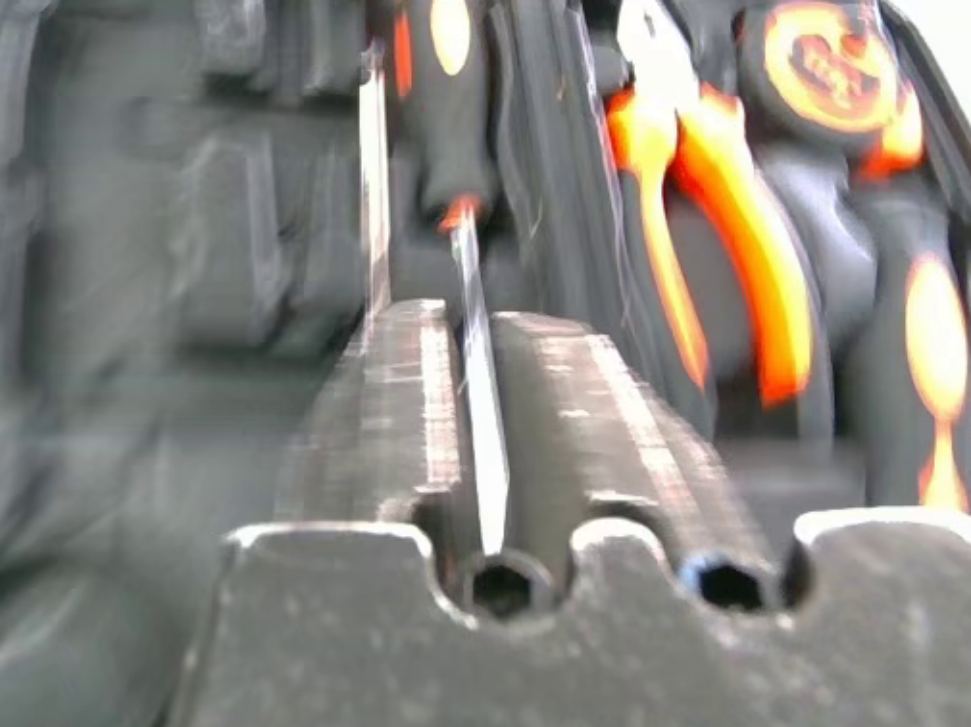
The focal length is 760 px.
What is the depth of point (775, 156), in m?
0.219
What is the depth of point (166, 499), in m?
0.144
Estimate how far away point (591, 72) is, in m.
0.211
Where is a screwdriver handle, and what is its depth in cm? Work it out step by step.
Position in the image: (437, 33)
Edge pixels: (397, 91), (487, 83)
Size in the image = √((487 − 397)² + (91 − 83)²) = 90 px
Physical size ≈ 2.5 cm
Depth = focal length × physical size ÷ size in the image = 760 × 2.5 ÷ 90 = 21.1 cm
